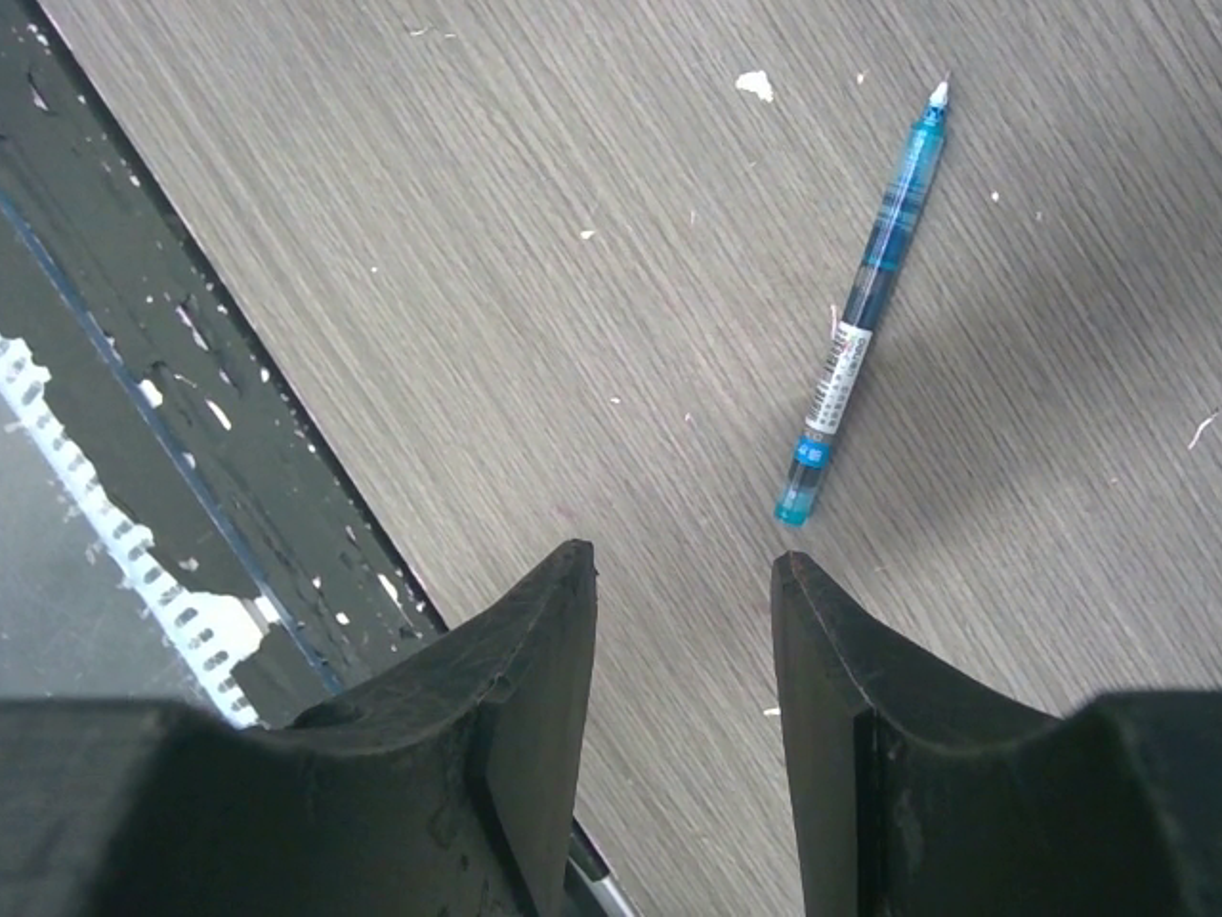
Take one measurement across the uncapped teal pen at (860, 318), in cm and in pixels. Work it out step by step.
Actual span ≈ 12.0 cm
Edge pixels: (785, 524), (946, 84)
Span in the image = sqrt((946 - 785)^2 + (524 - 84)^2) = 469 px
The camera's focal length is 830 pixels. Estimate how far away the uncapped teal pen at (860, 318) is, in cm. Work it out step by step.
Depth = focal length * actual span / span in the image = 830 * 12.0 / 469 = 21.2 cm
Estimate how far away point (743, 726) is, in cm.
27.1
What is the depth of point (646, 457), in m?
0.26
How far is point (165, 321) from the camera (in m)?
0.30
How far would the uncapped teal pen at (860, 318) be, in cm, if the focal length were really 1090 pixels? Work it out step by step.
Depth = focal length * actual span / span in the image = 1090 * 12.0 / 469 = 27.9 cm
